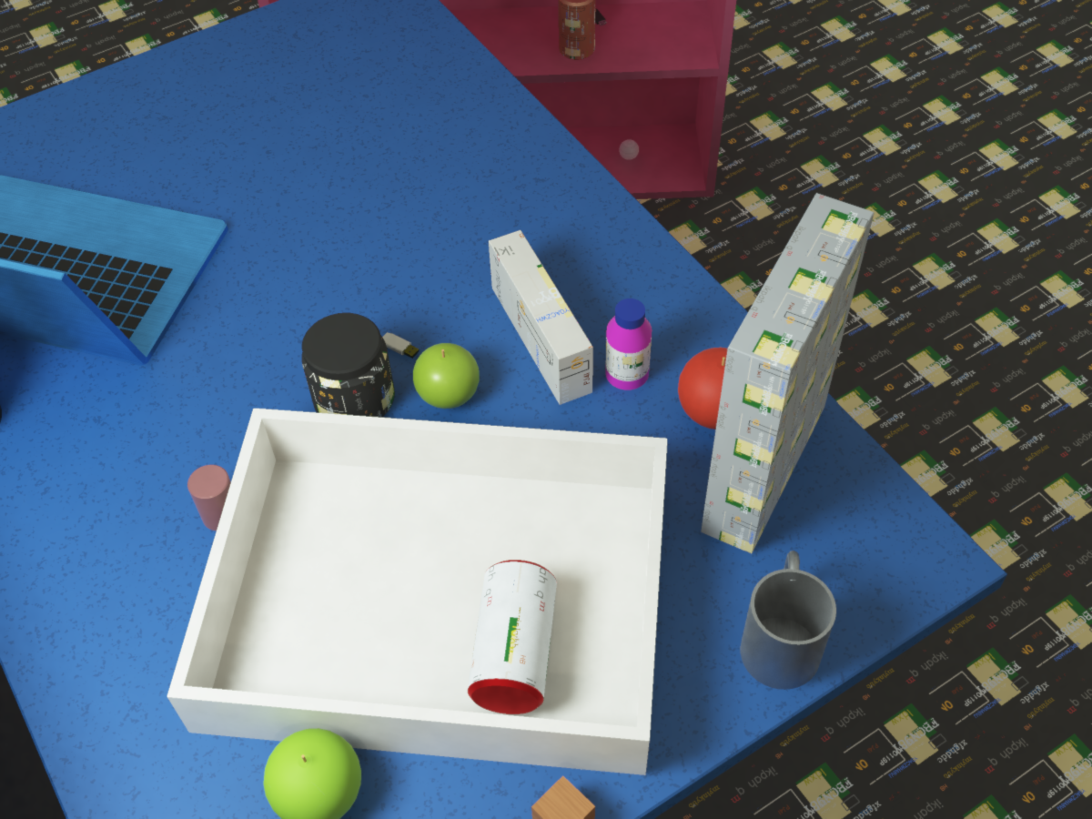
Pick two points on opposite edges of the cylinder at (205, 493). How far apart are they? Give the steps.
Physical size ≈ 4.9 cm
Endpoints: (199, 514), (214, 465)
Size in the image = √((214 - 199)² + (514 - 465)²) = 51 px
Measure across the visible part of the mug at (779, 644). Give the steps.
Physical size ≈ 10.8 cm
Endpoints: (766, 686), (804, 572)
Size in the image = √((804 - 766)² + (686 - 572)²) = 120 px
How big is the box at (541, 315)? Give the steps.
Physical size ≈ 19.5 cm
Endpoints: (497, 238), (587, 394)
Size in the image = √((587 - 497)² + (394 - 238)²) = 180 px
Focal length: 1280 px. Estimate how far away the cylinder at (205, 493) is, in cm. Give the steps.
Depth = focal length · physical size / size in the image = 1280 · 4.9 / 51 = 123.0 cm
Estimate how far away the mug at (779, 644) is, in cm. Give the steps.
Depth = focal length · physical size / size in the image = 1280 · 10.8 / 120 = 115.2 cm
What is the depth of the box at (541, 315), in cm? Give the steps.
Depth = focal length · physical size / size in the image = 1280 · 19.5 / 180 = 138.7 cm
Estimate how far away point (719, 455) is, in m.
1.127
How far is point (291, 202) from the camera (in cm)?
152.0
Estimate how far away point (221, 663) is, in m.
1.162
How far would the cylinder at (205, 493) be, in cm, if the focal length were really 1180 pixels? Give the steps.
Depth = focal length · physical size / size in the image = 1180 · 4.9 / 51 = 113.4 cm
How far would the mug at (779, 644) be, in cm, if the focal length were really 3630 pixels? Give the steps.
Depth = focal length · physical size / size in the image = 3630 · 10.8 / 120 = 326.7 cm
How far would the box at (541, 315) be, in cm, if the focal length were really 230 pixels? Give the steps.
Depth = focal length · physical size / size in the image = 230 · 19.5 / 180 = 24.9 cm
